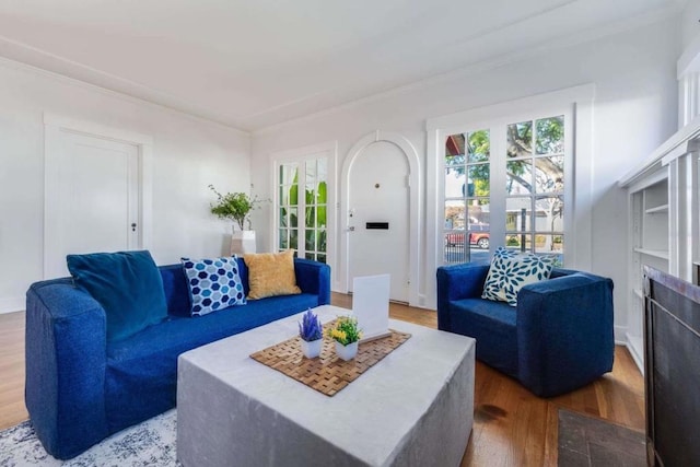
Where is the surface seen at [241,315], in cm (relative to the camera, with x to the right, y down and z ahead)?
(-69, 52, 194)

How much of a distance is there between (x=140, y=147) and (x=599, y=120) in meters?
5.08

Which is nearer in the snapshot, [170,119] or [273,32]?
[273,32]

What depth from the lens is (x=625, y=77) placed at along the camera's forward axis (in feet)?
8.03

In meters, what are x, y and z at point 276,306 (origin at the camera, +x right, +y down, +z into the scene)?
(-0.51, 0.51, 2.14)

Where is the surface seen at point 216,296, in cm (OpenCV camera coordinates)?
(-90, 42, 206)

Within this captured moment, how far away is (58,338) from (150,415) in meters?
0.58

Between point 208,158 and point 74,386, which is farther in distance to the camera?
point 208,158

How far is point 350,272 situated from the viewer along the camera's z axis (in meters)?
4.14

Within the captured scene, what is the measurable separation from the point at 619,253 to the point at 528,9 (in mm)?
2032

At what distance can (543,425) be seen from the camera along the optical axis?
1.49 meters

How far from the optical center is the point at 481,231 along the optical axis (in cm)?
313

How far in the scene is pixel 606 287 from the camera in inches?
73.4

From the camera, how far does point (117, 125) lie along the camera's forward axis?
12.7 ft

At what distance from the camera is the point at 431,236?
3.42 metres

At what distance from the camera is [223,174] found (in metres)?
5.04

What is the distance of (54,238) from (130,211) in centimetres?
83

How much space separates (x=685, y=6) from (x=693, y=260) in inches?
82.2

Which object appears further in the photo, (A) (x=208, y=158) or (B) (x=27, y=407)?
(A) (x=208, y=158)

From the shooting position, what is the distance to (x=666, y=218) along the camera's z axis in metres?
2.15

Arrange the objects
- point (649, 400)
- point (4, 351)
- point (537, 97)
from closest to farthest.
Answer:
point (649, 400)
point (4, 351)
point (537, 97)

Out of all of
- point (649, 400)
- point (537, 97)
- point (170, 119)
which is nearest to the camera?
point (649, 400)

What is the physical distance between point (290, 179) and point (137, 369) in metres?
3.84
